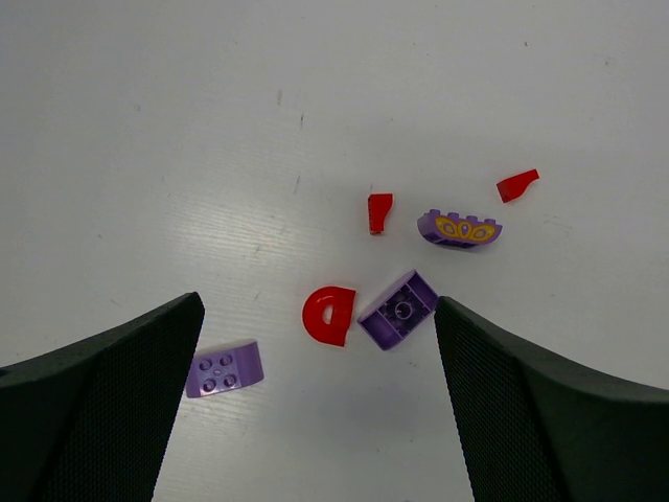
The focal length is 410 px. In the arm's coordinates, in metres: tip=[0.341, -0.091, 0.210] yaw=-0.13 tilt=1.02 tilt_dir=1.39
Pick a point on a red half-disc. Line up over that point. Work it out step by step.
Red half-disc: pixel (327, 315)
Spot straight below the gripper: (310, 305)
Offset right in the image ≈ 0.014 m
Offset up in the image ≈ -0.008 m
Image right, in the arm's axes = (cos(yaw), sin(yaw)) = (cos(-0.13), sin(-0.13)) = (0.992, -0.130)
Image up, in the arm's axes = (-sin(yaw), cos(yaw)) = (0.130, 0.992)
Move = offset right × image right + offset up × image up = 0.014 × (0.992, -0.130) + (-0.008) × (0.130, 0.992) = (0.013, -0.010) m
Target = tip + move = (0.341, -0.091) + (0.013, -0.010) = (0.354, -0.101) m
Length of the move = √(0.013² + (-0.010)²) = 0.016 m
Lined up already (within 0.02 m)? 0.016 < 0.02, so yes
